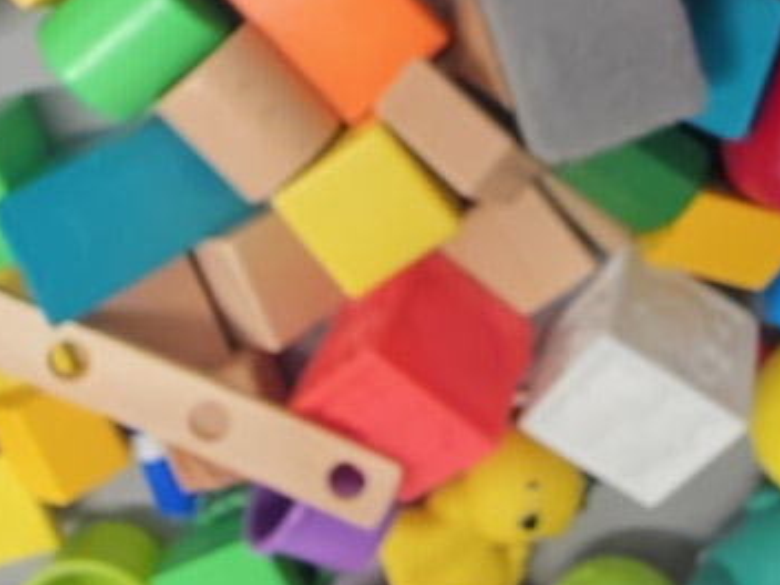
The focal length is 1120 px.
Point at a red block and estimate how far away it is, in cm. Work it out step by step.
Pixel: (419, 368)
Opposite edges: (361, 442), (489, 292)
Apparent size = √((489 - 361)² + (442 - 292)²) = 197 px
Actual size ≈ 6.6 cm
Depth = focal length · actual size / apparent size = 1120 · 6.6 / 197 = 37.5 cm
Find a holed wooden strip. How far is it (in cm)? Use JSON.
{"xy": [47, 355], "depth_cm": 36.9}
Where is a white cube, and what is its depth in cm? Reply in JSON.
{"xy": [641, 384], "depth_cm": 35.5}
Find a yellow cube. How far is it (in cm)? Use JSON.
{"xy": [366, 204], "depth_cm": 36.1}
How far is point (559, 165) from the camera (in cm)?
34.2
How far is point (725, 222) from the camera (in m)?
0.36
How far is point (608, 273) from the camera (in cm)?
39.0
